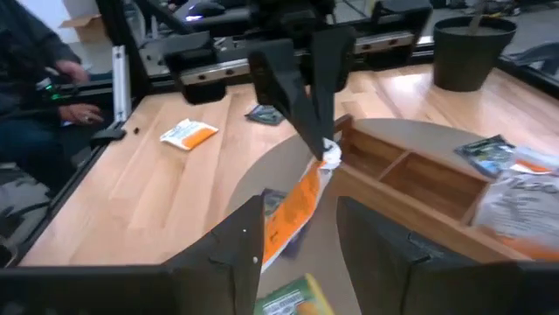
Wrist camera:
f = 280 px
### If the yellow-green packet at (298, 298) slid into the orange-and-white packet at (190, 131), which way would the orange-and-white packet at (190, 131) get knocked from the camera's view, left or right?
left

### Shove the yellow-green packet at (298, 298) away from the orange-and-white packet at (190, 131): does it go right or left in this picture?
right

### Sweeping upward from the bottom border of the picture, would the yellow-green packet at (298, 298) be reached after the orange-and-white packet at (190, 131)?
no

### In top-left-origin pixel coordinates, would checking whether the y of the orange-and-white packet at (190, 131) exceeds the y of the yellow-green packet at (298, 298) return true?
no

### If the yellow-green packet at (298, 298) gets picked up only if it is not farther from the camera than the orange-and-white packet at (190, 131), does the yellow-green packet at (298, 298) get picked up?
yes

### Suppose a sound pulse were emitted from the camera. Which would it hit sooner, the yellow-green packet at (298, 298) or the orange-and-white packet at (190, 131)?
the yellow-green packet

